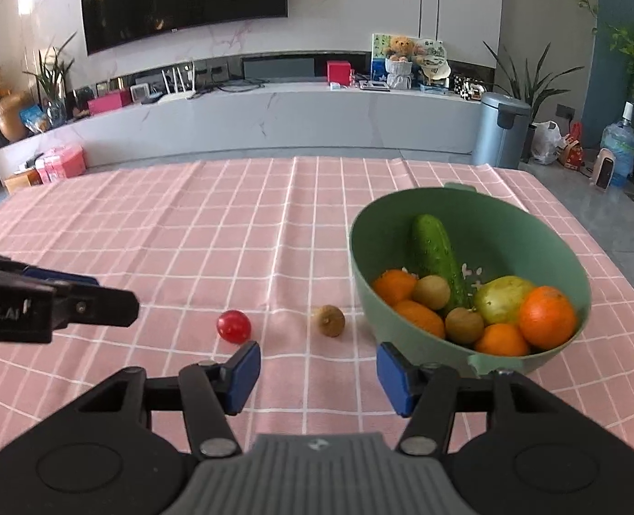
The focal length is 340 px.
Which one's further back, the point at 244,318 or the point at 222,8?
The point at 222,8.
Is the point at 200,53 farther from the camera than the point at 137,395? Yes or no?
Yes.
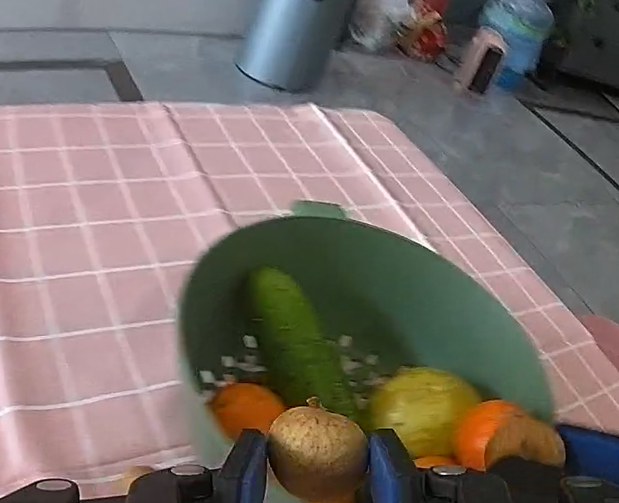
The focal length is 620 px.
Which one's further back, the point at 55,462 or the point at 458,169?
The point at 458,169.
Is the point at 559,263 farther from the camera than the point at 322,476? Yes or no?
Yes.
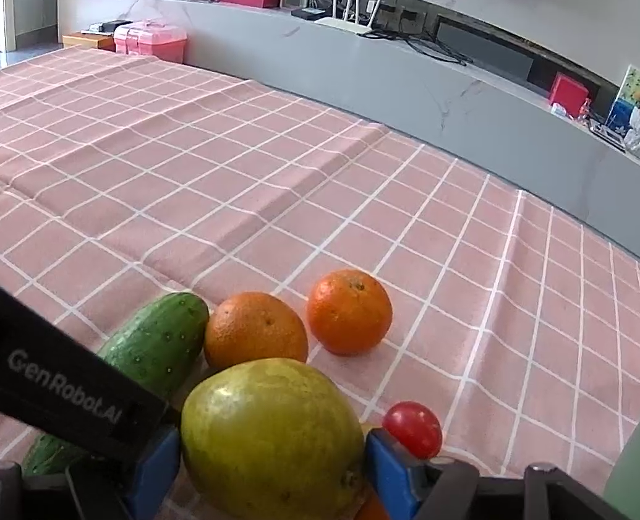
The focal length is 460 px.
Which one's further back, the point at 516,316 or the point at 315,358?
The point at 516,316.
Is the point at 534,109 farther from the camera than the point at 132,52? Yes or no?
No.
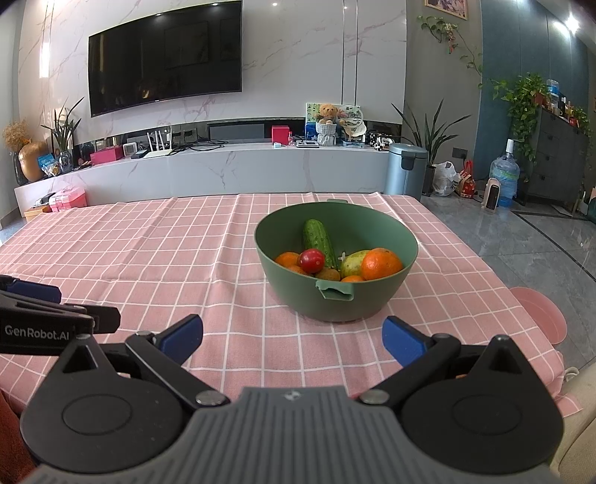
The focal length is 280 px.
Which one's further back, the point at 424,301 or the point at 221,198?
The point at 221,198.
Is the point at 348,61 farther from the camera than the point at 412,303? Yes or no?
Yes.
